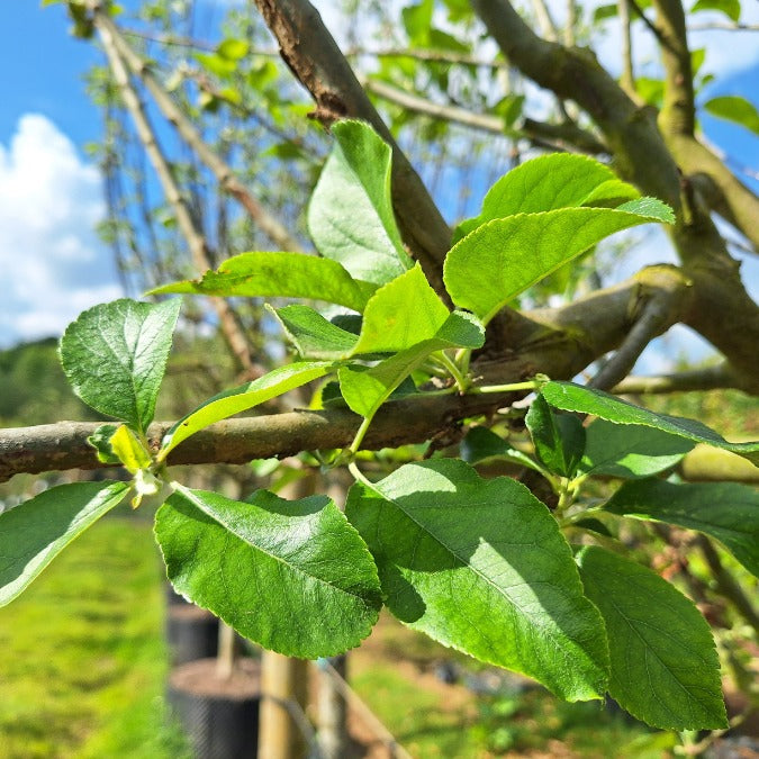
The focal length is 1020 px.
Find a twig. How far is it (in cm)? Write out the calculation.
Pixel: (174, 196)
Edges: (97, 14), (252, 375)
Span in pixels = √((252 - 97)² + (375 - 14)²) = 393 px
Physical span ≈ 32.0 cm
Distance from the camera = focal length × physical span / span in pixels = 1020 × 32.0 / 393 = 83.1 cm
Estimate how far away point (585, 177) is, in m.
0.459
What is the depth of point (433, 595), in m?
0.422
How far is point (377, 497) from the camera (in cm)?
44.2
